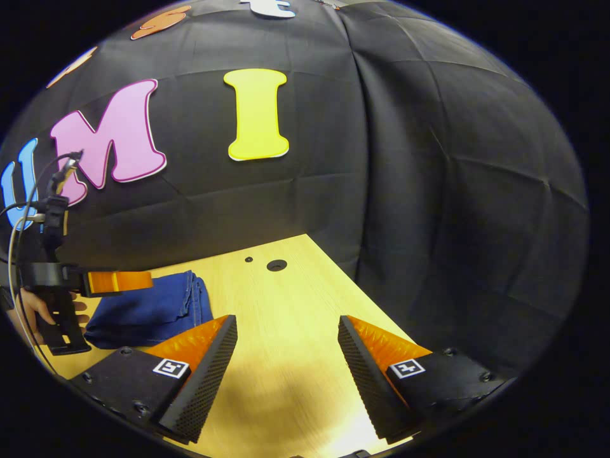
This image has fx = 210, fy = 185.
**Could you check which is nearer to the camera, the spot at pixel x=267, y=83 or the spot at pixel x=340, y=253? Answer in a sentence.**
Between the spot at pixel x=340, y=253 and the spot at pixel x=267, y=83, the nearer to the camera turns out to be the spot at pixel x=267, y=83.

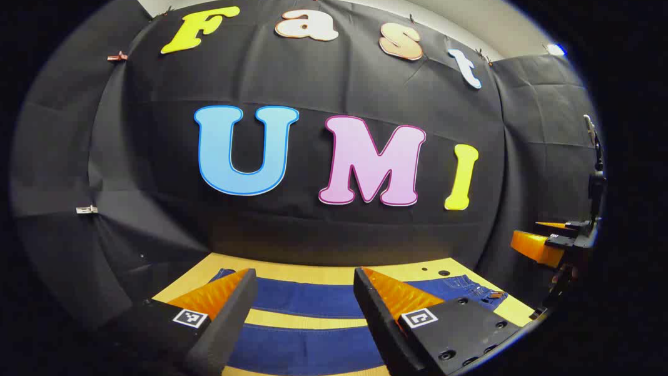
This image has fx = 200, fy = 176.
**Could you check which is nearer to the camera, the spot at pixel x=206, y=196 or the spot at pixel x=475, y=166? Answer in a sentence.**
Between the spot at pixel x=475, y=166 and the spot at pixel x=206, y=196, the nearer to the camera turns out to be the spot at pixel x=206, y=196.

